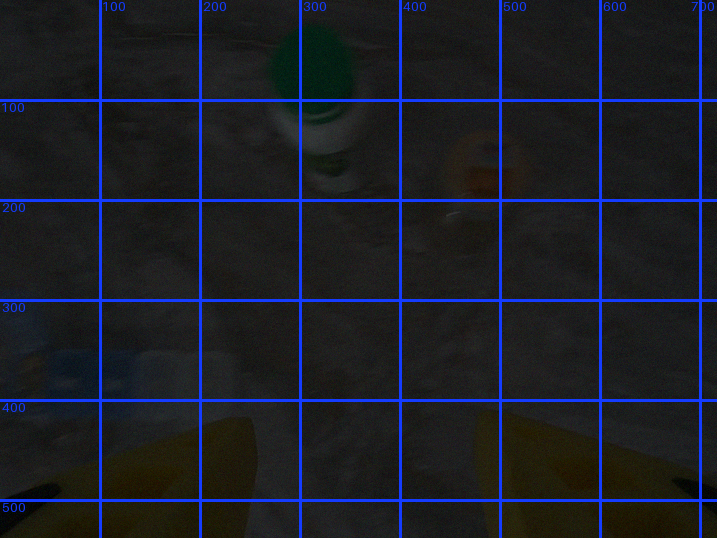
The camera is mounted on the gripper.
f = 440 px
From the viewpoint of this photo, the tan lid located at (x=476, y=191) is 19.0 cm away.
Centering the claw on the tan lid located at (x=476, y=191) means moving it 5.0 cm to the right and 2.2 cm up.
